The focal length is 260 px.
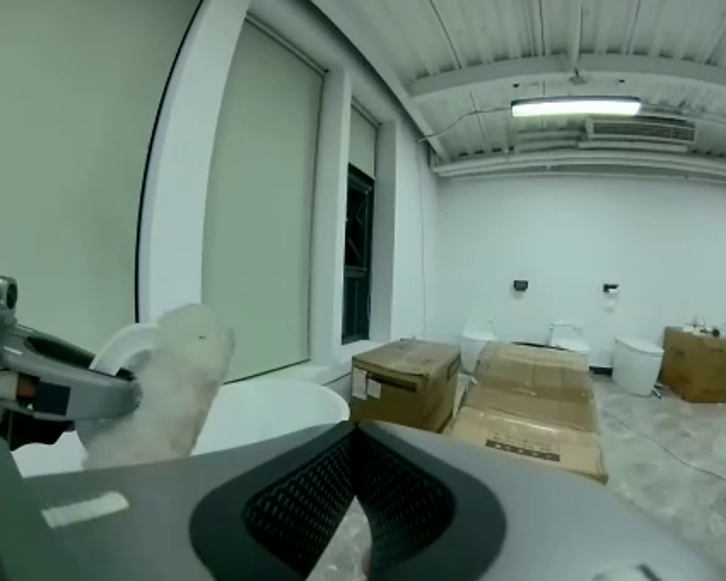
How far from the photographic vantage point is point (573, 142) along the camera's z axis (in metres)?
2.00

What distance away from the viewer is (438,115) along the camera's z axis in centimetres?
229.8

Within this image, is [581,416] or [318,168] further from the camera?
[318,168]

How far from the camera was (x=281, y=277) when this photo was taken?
1.39 m

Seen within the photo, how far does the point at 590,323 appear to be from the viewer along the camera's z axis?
7.576 feet

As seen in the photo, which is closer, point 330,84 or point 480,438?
point 480,438

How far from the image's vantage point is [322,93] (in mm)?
1525

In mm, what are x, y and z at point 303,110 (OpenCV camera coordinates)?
(-371, -1138, 1414)

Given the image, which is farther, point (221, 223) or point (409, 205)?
point (409, 205)

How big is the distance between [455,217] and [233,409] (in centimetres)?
304.6

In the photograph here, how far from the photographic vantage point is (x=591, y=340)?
229.7cm

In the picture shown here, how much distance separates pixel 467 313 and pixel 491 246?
847 millimetres

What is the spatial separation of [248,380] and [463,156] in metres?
3.39

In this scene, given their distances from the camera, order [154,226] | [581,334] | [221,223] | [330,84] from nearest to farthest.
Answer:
[154,226] < [221,223] < [330,84] < [581,334]

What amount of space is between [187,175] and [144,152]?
0.797 feet

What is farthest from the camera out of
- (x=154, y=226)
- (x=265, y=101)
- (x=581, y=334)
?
(x=581, y=334)

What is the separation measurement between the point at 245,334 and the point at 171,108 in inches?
40.60

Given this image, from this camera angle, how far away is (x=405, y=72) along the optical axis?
1.79 metres

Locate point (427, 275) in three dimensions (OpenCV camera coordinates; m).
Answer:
(0.720, -0.163, 2.808)

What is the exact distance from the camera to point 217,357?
0.20 meters

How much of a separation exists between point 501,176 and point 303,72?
247.9cm

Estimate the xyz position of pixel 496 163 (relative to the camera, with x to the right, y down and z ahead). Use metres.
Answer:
(1.456, -1.395, 2.487)

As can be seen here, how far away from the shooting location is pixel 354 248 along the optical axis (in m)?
2.20
